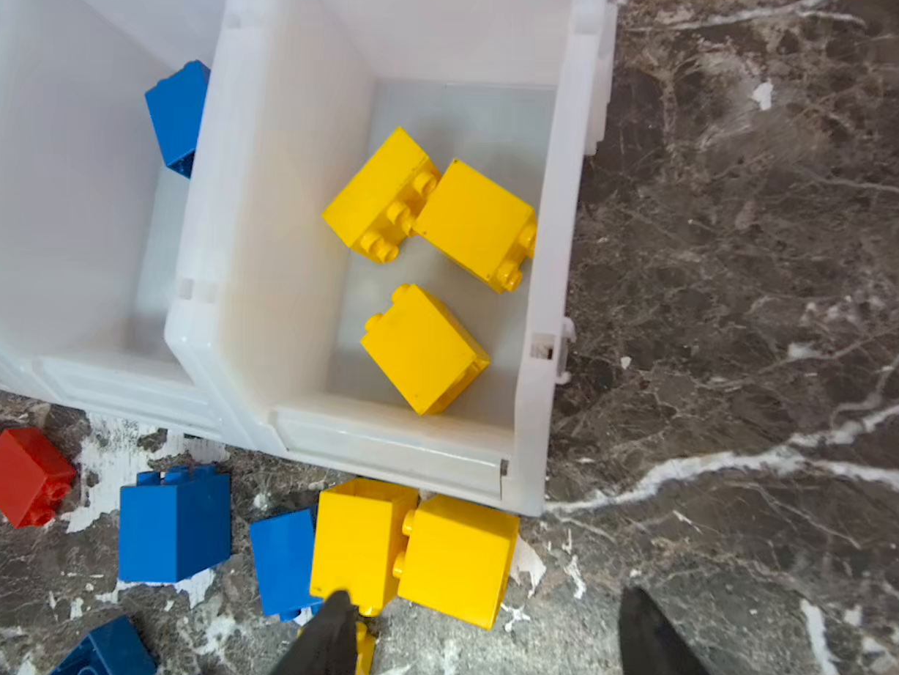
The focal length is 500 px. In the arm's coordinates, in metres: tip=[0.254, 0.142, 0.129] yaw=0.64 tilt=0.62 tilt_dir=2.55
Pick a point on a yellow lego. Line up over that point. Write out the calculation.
Yellow lego: pixel (417, 343)
Where the gripper would land: (535, 513)
Gap right in the image ≈ -0.045 m
Gap up in the image ≈ 0.058 m
Image right, in the arm's axes = (cos(yaw), sin(yaw)) = (cos(0.64), sin(0.64)) = (0.802, 0.597)
Image up, in the arm's axes = (-sin(yaw), cos(yaw)) = (-0.597, 0.802)
Move = gap right · image right + gap up · image up = -0.045 · (0.802, 0.597) + 0.058 · (-0.597, 0.802) = (-0.071, 0.020) m
Target = tip + move = (0.254, 0.142) + (-0.071, 0.020) = (0.183, 0.162) m
Distance to move = √((-0.071)² + 0.020²) = 0.074 m
Already lined up (within 0.02 m)? 0.074 ≥ 0.02, so no
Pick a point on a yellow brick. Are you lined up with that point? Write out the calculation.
Yellow brick: pixel (476, 220)
Where the gripper would land: (535, 513)
Gap right in the image ≈ -0.022 m
Gap up in the image ≈ 0.103 m
Image right, in the arm's axes = (cos(yaw), sin(yaw)) = (cos(0.64), sin(0.64)) = (0.802, 0.597)
Image up, in the arm's axes = (-sin(yaw), cos(yaw)) = (-0.597, 0.802)
Move = gap right · image right + gap up · image up = -0.022 · (0.802, 0.597) + 0.103 · (-0.597, 0.802) = (-0.079, 0.069) m
Target = tip + move = (0.254, 0.142) + (-0.079, 0.069) = (0.175, 0.211) m
Distance to move = √((-0.079)² + 0.069²) = 0.105 m
Lined up (within 0.02 m)? 0.105 ≥ 0.02, so no
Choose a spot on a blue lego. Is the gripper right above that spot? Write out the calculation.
Blue lego: pixel (110, 667)
Where the gripper would land: (535, 513)
Gap right in the image ≈ -0.198 m
Gap up in the image ≈ -0.075 m
Image right, in the arm's axes = (cos(yaw), sin(yaw)) = (cos(0.64), sin(0.64)) = (0.802, 0.597)
Image up, in the arm's axes = (-sin(yaw), cos(yaw)) = (-0.597, 0.802)
Move = gap right · image right + gap up · image up = -0.198 · (0.802, 0.597) + (-0.075) · (-0.597, 0.802) = (-0.114, -0.178) m
Target = tip + move = (0.254, 0.142) + (-0.114, -0.178) = (0.140, -0.036) m
Distance to move = √((-0.114)² + (-0.178)²) = 0.211 m
Lined up (within 0.02 m)? 0.211 ≥ 0.02, so no
